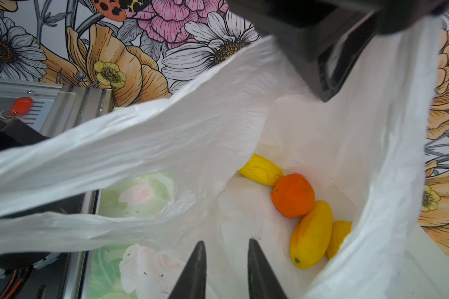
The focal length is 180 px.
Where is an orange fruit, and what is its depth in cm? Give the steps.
Pixel: (293, 195)
Edges: (276, 207), (310, 184)
Span in the image = sqrt((310 - 276)**2 + (207 - 184)**2) = 41 px
Real span ~ 7.5 cm
Depth = focal length * real span / span in the image = 180 * 7.5 / 41 = 32.9 cm
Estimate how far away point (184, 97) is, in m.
0.09
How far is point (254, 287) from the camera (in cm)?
6.9
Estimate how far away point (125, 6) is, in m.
0.33
